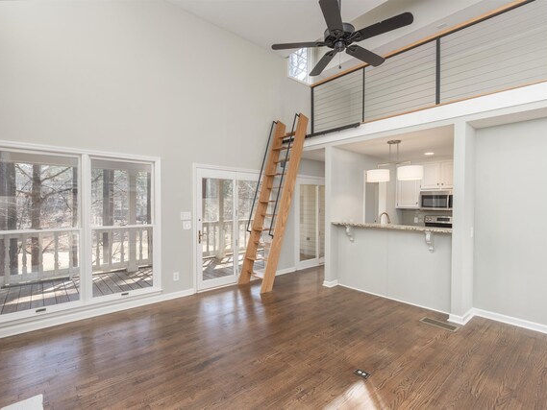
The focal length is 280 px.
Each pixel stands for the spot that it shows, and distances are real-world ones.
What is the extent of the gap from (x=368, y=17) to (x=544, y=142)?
400cm

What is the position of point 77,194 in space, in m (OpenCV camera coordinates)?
(-2.49, -0.13, 3.63)

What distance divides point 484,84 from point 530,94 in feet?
9.39

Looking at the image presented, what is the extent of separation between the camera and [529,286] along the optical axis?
10.5 ft

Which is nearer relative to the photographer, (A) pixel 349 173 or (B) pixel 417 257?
(B) pixel 417 257

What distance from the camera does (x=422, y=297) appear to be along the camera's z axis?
392 centimetres

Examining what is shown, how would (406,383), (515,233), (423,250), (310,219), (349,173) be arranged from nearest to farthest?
(406,383)
(515,233)
(423,250)
(349,173)
(310,219)

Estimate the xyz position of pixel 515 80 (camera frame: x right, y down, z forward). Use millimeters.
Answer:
(4256, -2194, 4793)

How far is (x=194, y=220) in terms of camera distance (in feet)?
14.8

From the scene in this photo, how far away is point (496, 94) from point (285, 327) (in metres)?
3.61

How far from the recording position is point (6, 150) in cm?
317

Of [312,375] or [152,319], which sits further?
[152,319]

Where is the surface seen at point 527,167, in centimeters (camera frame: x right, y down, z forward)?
(299, -44, 321)

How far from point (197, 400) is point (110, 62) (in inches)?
159

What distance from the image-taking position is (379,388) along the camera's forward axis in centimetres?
223

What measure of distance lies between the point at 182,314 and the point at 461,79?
256 inches

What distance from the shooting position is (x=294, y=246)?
594 centimetres

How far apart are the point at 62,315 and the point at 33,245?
919 millimetres

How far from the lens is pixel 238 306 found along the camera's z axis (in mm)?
3981

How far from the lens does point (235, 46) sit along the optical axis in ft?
16.3

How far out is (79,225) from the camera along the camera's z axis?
3630 mm

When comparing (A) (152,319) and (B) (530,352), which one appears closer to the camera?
(B) (530,352)

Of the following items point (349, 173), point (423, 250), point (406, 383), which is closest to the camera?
point (406, 383)
